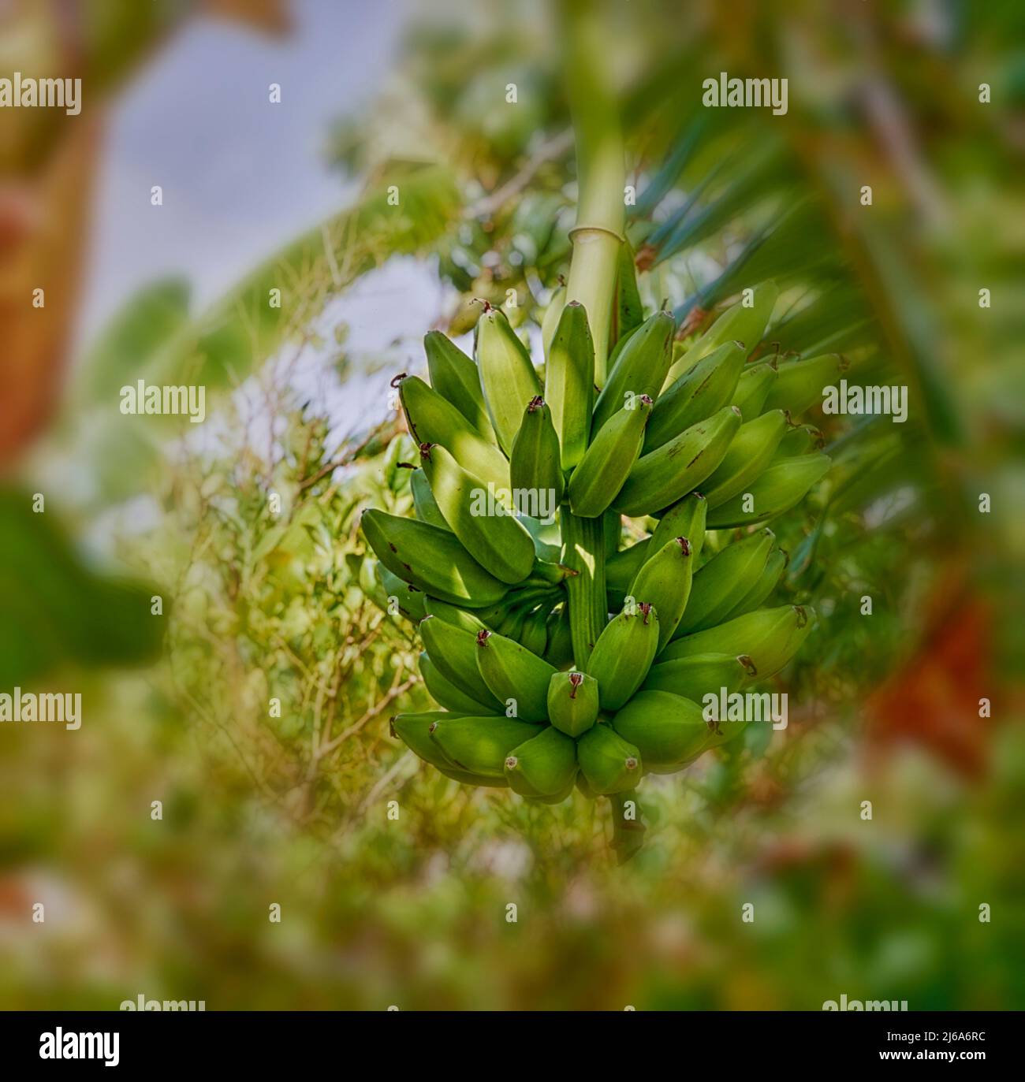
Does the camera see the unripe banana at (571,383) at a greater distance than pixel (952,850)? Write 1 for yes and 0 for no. 0
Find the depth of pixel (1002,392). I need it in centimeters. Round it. Approx. 121 centimeters.
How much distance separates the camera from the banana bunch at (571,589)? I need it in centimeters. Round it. Approx. 109 centimeters.
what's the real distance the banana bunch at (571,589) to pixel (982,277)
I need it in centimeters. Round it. Approx. 47 centimeters.
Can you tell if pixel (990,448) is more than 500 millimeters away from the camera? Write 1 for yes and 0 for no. 1
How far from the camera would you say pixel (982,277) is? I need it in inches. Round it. Approx. 49 inches.
